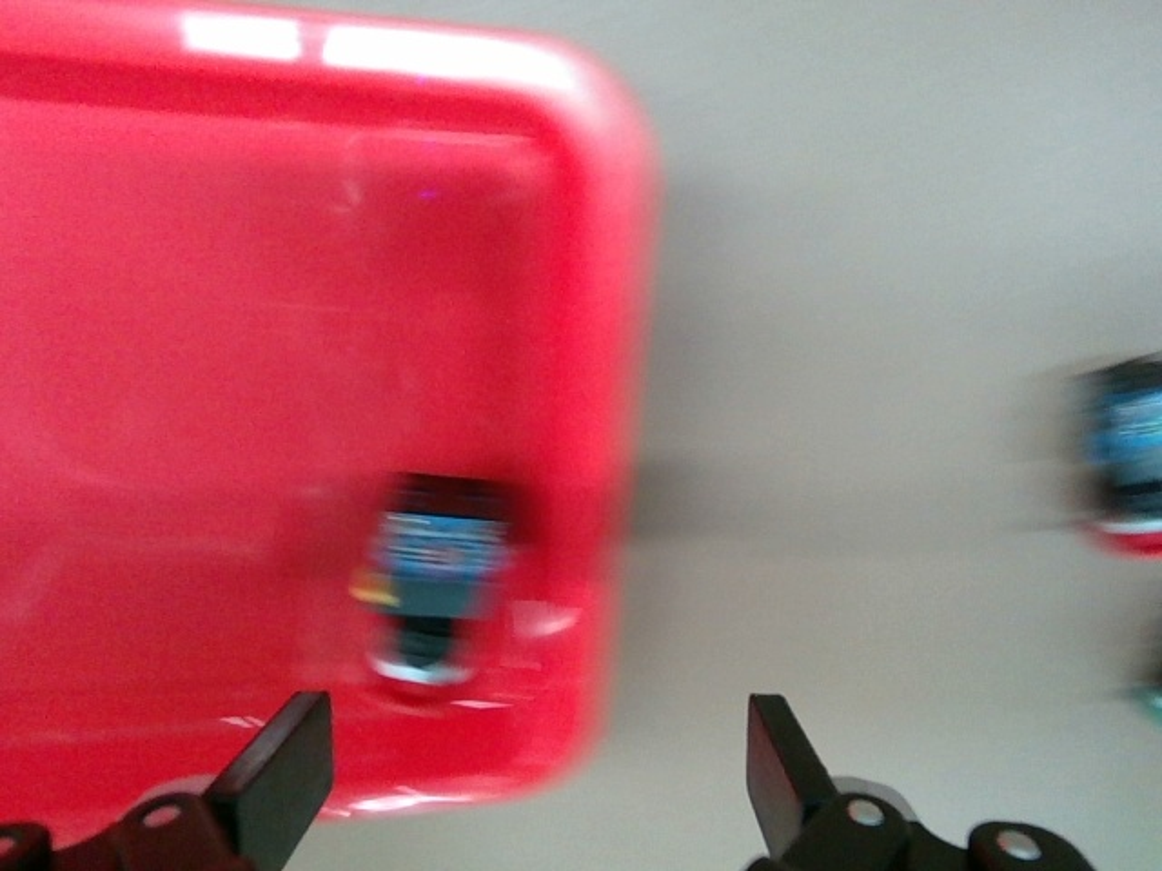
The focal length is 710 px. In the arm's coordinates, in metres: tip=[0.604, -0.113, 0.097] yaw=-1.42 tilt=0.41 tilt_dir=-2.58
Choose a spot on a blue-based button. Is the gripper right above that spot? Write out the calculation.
Blue-based button: at (438, 581)
Where the gripper would land: (508, 496)
Error right in the image ≈ -0.026 m
Error up in the image ≈ -0.011 m
Image right, in the arm's axes = (cos(yaw), sin(yaw)) = (cos(-1.42), sin(-1.42)) = (0.150, -0.989)
Image up, in the arm's axes = (-sin(yaw), cos(yaw)) = (0.989, 0.150)
Move = error right · image right + error up · image up = -0.026 · (0.150, -0.989) + (-0.011) · (0.989, 0.150) = (-0.015, 0.024) m
Target = tip + move = (0.604, -0.113) + (-0.015, 0.024) = (0.589, -0.089) m
Distance to move = √((-0.015)² + 0.024²) = 0.028 m
Lined up (within 0.02 m)? 0.028 ≥ 0.02, so no
